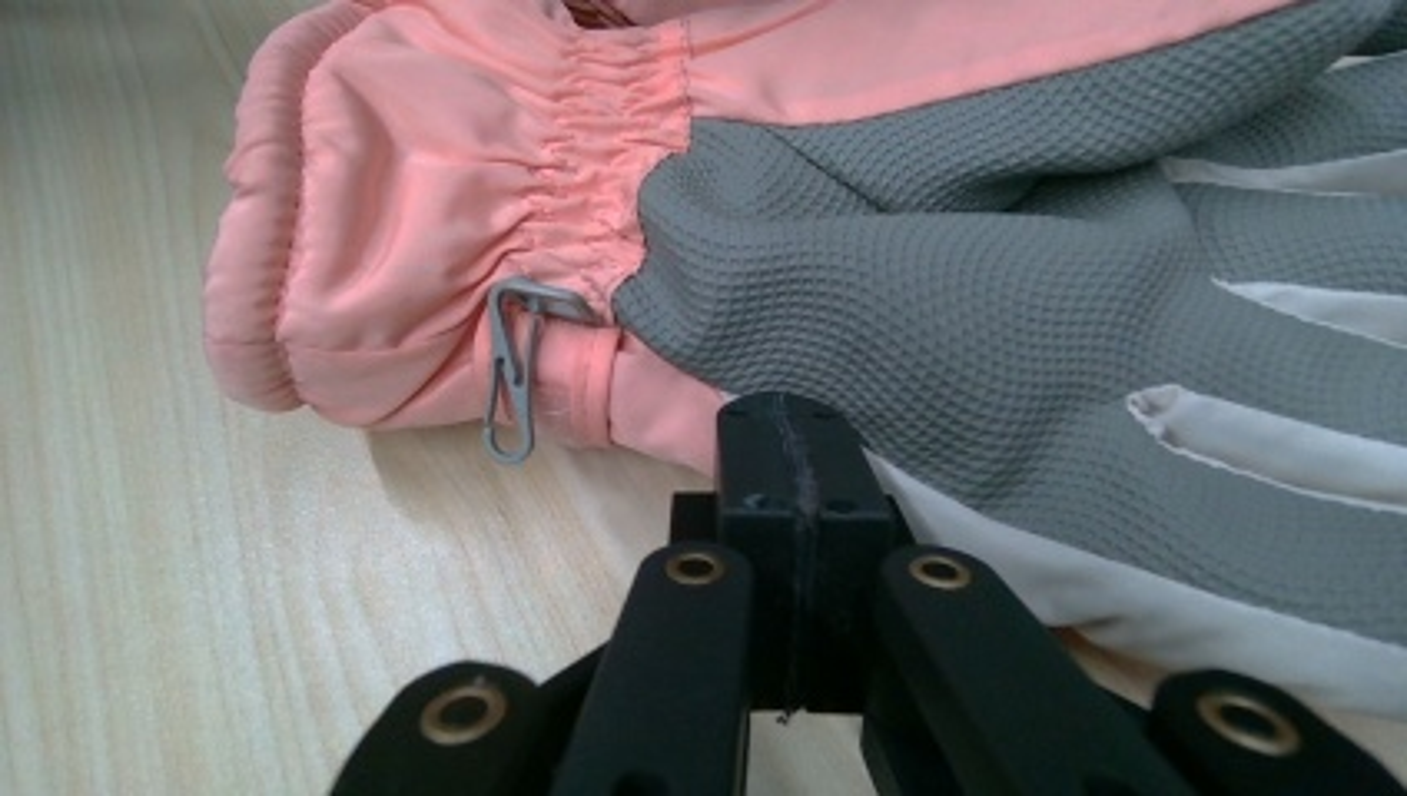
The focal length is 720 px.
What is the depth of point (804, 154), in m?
0.095
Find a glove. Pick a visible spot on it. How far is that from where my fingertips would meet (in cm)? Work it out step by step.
Where the fingertips would meet: pixel (759, 439), depth ≈ 11.2 cm
Glove: pixel (462, 127), depth ≈ 9.9 cm
Forward = object depth - fingertip depth = 9.9 - 11.2 = -1.3 cm
Right of the fingertips ≈ -4.2 cm
Down from the fingertips ≈ -4.4 cm
Distance = sqrt(forward^2 + right^2 + down^2) = sqrt((-1.3)^2 + (-4.2)^2 + (-4.4)^2) = 6.2 cm
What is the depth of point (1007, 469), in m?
0.084
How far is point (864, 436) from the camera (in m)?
0.088
